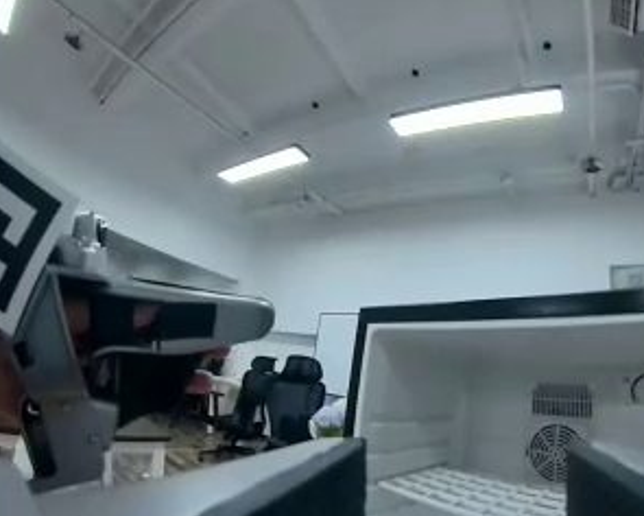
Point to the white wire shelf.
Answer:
[452, 493]

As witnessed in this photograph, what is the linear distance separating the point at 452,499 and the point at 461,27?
2.634 m

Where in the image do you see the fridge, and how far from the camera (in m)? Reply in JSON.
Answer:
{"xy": [509, 399], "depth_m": 0.405}

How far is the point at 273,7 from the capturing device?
2319 millimetres

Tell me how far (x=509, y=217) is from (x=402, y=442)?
3.122 m

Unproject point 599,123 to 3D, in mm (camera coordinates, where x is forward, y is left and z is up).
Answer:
(1902, -2091, 1166)

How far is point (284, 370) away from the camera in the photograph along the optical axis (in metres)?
2.605

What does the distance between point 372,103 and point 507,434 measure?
9.501 ft

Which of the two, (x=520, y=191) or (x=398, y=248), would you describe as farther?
(x=398, y=248)

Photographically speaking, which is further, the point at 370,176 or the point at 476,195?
the point at 370,176

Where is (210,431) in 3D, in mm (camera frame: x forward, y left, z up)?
(3994, 1472, -2034)

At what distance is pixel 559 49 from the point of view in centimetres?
171.9

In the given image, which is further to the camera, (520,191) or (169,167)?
(169,167)

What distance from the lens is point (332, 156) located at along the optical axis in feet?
11.924

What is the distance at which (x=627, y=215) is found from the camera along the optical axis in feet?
6.824

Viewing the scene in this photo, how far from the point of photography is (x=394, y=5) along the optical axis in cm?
199.9

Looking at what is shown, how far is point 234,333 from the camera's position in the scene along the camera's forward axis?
0.671ft

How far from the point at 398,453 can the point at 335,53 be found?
2.779 m

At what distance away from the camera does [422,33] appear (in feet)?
6.952
